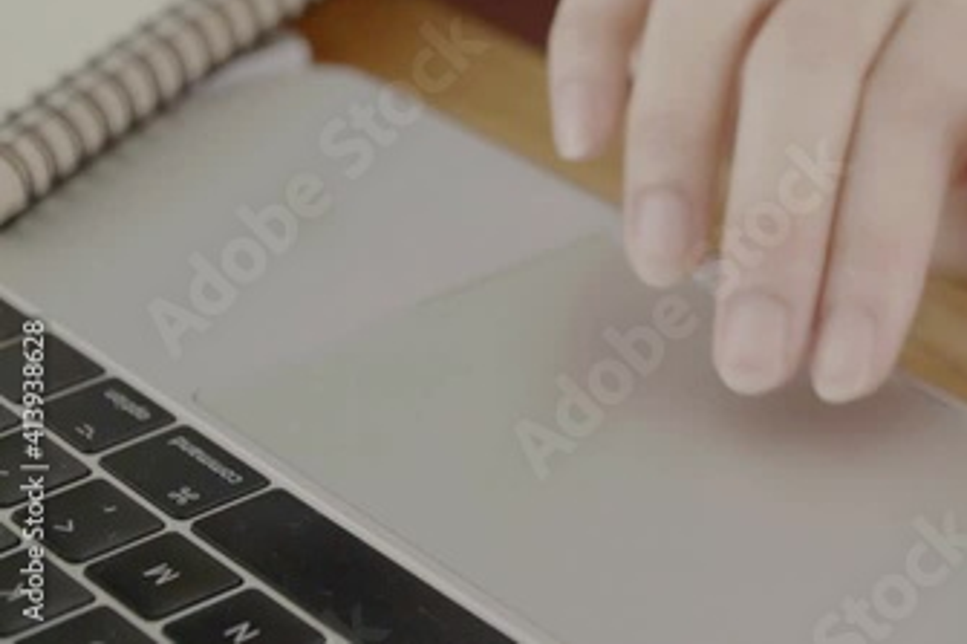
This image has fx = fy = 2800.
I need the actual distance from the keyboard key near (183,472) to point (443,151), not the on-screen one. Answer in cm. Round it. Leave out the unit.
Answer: 9
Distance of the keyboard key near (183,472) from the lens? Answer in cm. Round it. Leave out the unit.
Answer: 34
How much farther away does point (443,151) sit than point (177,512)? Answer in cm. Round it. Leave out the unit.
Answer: 8
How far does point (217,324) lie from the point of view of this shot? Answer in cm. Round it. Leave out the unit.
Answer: 38
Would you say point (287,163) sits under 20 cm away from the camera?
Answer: nope
